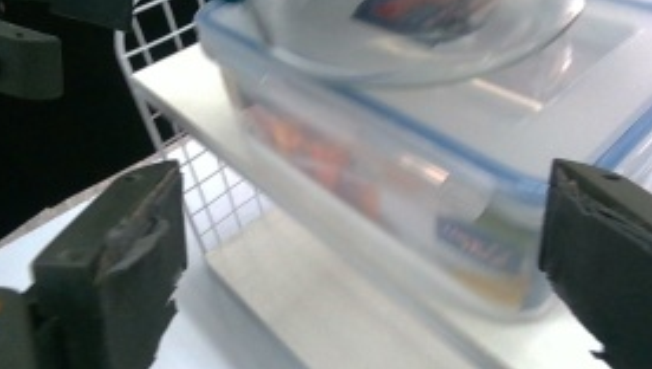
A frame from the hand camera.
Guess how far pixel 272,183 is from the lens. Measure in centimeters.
24.8
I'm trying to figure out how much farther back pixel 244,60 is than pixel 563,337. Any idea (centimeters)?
4.6
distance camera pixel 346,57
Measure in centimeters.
19.4
